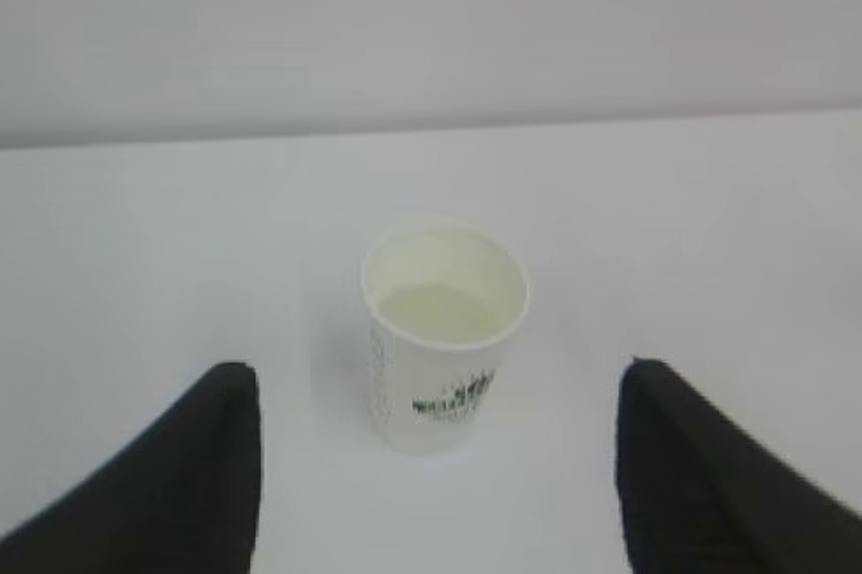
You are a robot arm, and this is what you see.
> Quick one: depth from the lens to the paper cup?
46.4 cm.
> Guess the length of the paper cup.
close to 12.0 cm
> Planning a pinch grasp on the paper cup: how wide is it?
Roughly 6.8 cm.
